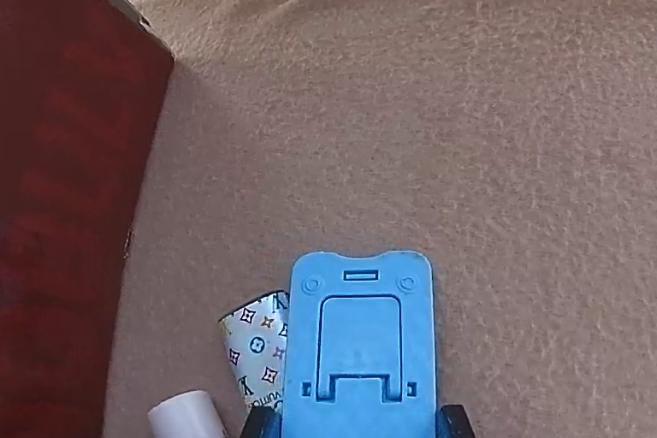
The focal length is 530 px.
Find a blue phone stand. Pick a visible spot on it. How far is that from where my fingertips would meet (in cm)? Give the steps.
Where the fingertips would meet: pixel (359, 430), depth ≈ 12.9 cm
Blue phone stand: pixel (358, 411), depth ≈ 12.0 cm
Ahead = object depth − fingertip depth = 12.0 − 12.9 = -0.9 cm
Right of the fingertips ≈ 0.0 cm
Down from the fingertips ≈ -0.7 cm
Straight-line distance = √(ahead² + right² + down²) = √((-0.9)² + 0.0² + (-0.7)²) = 1.1 cm
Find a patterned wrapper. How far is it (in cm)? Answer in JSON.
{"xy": [255, 342], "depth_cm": 14.1}
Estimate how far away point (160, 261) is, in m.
0.17
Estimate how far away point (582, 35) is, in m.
0.14
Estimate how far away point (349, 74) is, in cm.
16.0
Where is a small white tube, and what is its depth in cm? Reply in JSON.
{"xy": [191, 432], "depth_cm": 13.4}
